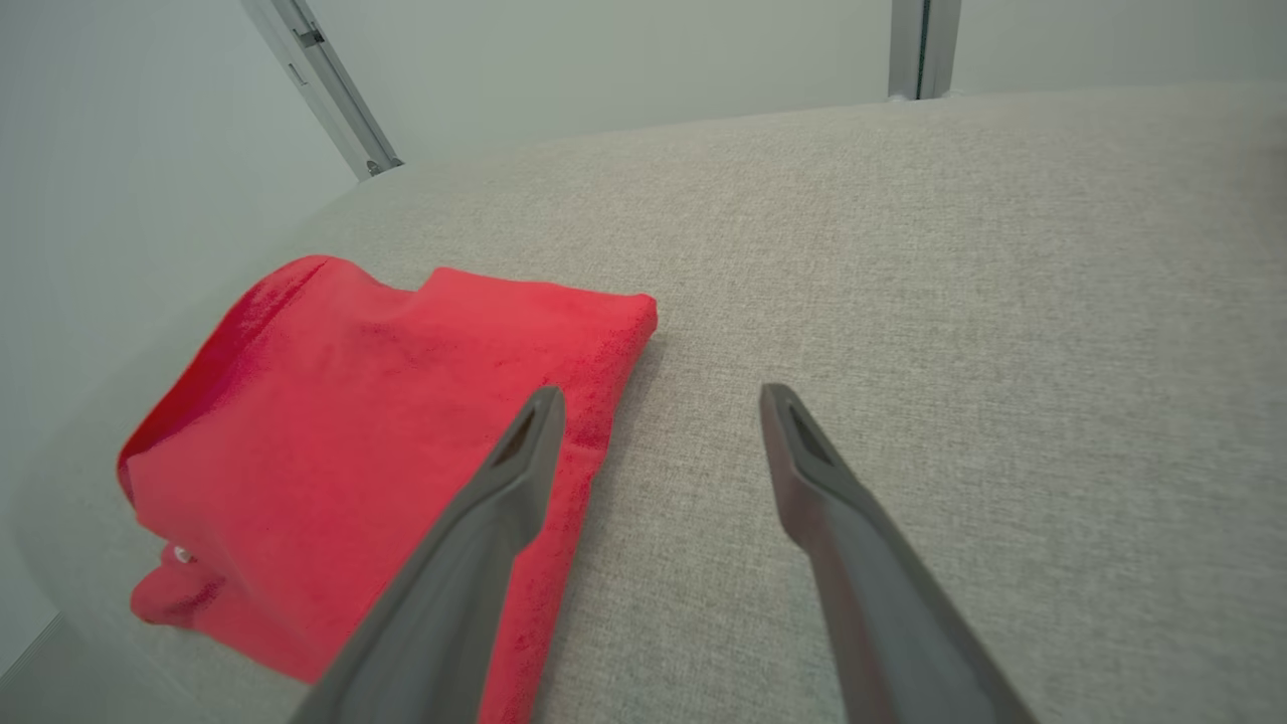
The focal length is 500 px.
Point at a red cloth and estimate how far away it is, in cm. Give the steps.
Pixel: (333, 415)
Edges: (295, 676), (420, 289)
Size in the image = sqrt((420 - 295)**2 + (676 - 289)**2) = 407 px
Actual size ~ 15.6 cm
Depth = focal length * actual size / size in the image = 500 * 15.6 / 407 = 19.2 cm
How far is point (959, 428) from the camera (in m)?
0.161
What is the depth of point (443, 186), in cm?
45.7
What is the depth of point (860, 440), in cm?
16.8
